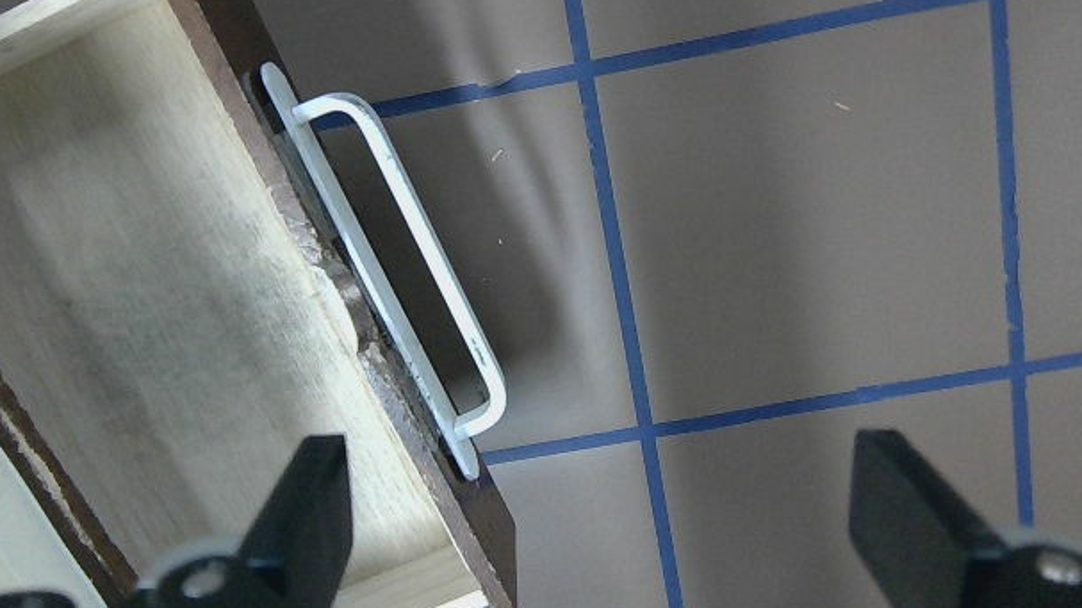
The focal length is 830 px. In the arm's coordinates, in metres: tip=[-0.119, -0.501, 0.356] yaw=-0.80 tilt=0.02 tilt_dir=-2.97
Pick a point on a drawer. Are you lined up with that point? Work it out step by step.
Drawer: at (163, 316)
Going straight down, the gripper lands at: (580, 176)
Error right in the picture ≈ -0.200 m
Error up in the picture ≈ -0.047 m
Picture right, in the arm's axes = (cos(yaw), sin(yaw)) = (cos(-0.80), sin(-0.80)) = (0.697, -0.717)
Picture up, in the arm's axes = (-sin(yaw), cos(yaw)) = (0.717, 0.697)
Move = error right × picture right + error up × picture up = -0.200 × (0.697, -0.717) + (-0.047) × (0.717, 0.697) = (-0.173, 0.111) m
Goal = tip + move = (-0.119, -0.501) + (-0.173, 0.111) = (-0.292, -0.390) m
Length of the move = √((-0.173)² + 0.111²) = 0.206 m
Lined up (within 0.02 m)? 0.206 ≥ 0.02, so no
